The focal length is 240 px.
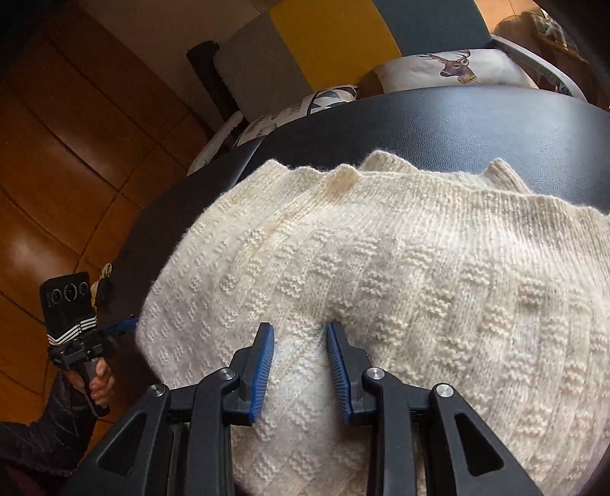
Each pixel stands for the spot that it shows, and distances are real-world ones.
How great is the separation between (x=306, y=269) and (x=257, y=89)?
3.344 ft

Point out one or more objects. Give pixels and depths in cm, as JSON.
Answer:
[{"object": "cream knitted sweater", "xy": [381, 267], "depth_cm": 11.1}]

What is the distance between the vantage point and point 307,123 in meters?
0.36

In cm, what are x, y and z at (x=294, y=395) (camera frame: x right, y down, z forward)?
(-0.3, 5.9, 9.5)

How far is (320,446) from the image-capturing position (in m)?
0.08

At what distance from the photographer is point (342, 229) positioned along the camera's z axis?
13.7 centimetres

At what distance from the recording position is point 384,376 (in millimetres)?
72

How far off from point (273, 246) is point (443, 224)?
0.11m

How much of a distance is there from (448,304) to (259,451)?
11.1 centimetres

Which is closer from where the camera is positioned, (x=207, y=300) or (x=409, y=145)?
(x=207, y=300)

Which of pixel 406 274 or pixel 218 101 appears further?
pixel 218 101

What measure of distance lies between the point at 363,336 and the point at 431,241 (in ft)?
0.20

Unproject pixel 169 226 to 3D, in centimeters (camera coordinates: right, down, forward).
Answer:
(-29.4, -8.8, 46.2)

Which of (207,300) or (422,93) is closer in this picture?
(207,300)

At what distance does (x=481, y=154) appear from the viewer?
0.15m

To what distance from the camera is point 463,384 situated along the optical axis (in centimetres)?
6.7

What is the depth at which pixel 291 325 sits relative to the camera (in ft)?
0.39

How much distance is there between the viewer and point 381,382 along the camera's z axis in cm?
6.9
